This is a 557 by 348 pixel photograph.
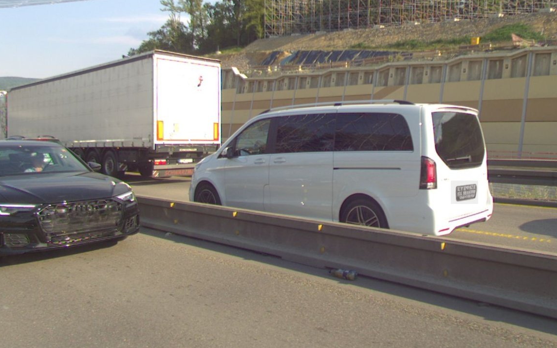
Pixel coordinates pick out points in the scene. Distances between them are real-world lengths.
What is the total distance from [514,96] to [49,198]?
53058mm

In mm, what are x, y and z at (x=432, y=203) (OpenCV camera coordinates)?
(1729, 321, 5386)

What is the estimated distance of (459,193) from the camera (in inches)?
205

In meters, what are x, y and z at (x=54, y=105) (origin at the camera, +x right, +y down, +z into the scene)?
(-9.13, -2.74, 20.40)

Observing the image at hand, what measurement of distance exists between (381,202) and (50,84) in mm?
18485

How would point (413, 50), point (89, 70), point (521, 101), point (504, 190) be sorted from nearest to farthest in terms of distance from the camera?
point (504, 190), point (89, 70), point (521, 101), point (413, 50)

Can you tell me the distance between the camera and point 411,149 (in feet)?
18.4

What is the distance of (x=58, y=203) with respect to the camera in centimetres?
723

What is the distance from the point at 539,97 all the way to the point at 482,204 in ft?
167

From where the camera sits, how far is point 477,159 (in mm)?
5290

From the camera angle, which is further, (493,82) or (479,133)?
(493,82)

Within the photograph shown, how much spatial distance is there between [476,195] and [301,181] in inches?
92.7

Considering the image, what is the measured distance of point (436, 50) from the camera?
59.3 meters

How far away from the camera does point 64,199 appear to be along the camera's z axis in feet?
23.7

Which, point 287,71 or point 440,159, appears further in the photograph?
point 287,71

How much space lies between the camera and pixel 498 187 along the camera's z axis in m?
5.86

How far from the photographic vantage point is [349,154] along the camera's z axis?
6197 mm

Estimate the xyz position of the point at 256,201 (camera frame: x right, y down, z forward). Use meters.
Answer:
(-0.32, 0.39, 7.42)

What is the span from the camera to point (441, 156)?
5.32 meters

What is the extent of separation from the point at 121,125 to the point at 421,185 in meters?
13.0

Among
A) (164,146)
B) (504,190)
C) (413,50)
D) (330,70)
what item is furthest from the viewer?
(413,50)

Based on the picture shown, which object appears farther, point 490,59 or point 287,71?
point 287,71

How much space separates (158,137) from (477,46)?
51.3 m
